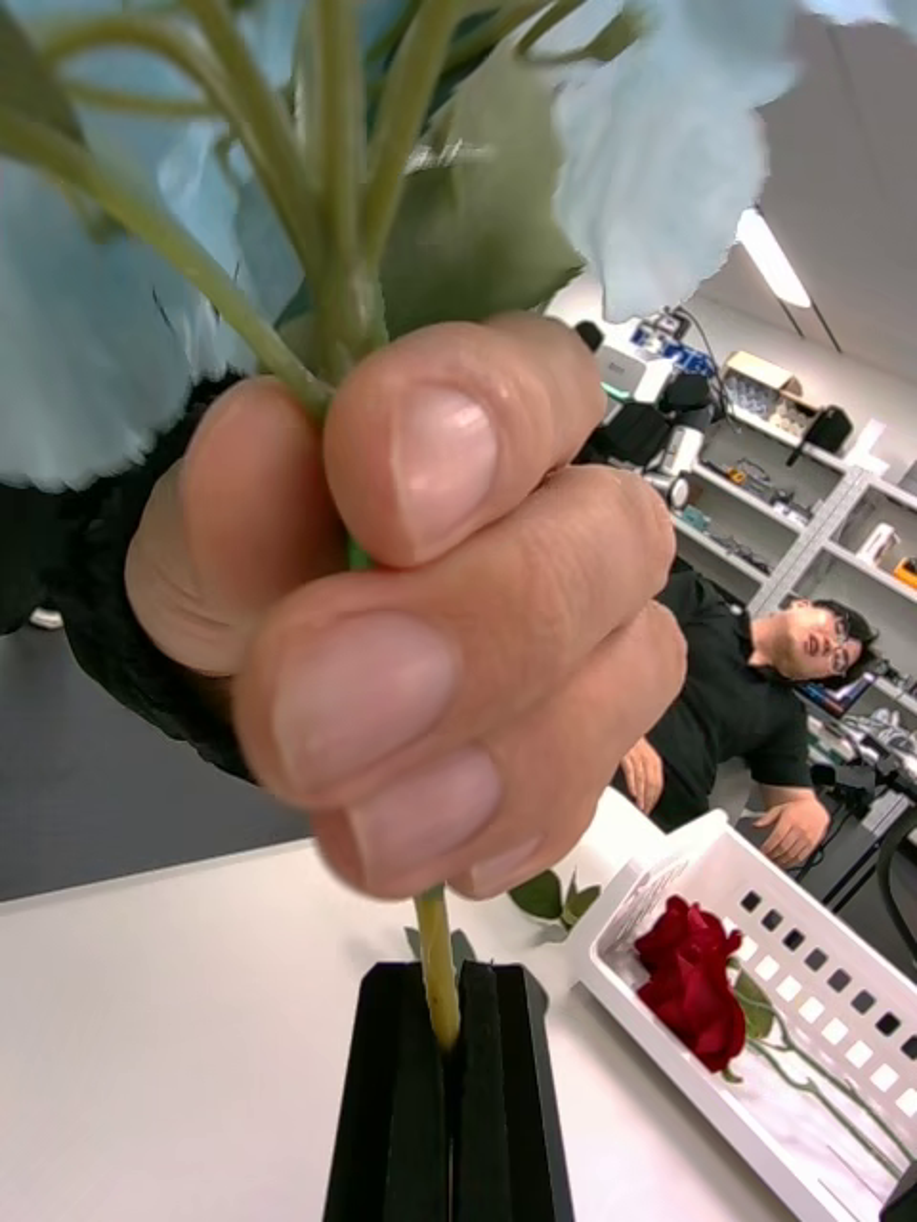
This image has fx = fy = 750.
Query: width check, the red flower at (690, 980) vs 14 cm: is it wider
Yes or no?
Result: no
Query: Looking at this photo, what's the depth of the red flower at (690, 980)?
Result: around 22.6 in
